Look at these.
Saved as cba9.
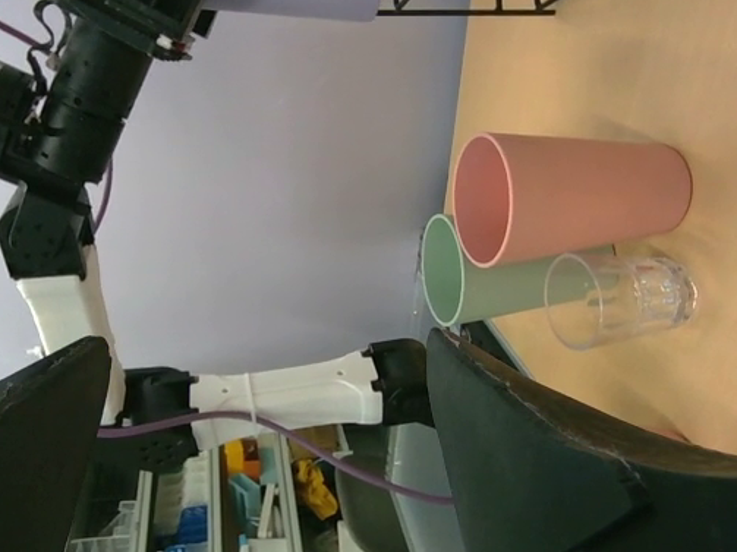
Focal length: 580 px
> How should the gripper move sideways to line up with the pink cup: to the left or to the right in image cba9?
Right
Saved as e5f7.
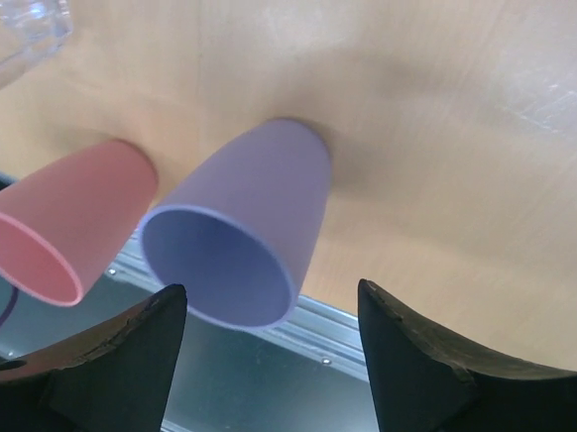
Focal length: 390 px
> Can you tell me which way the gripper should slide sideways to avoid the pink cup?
Right
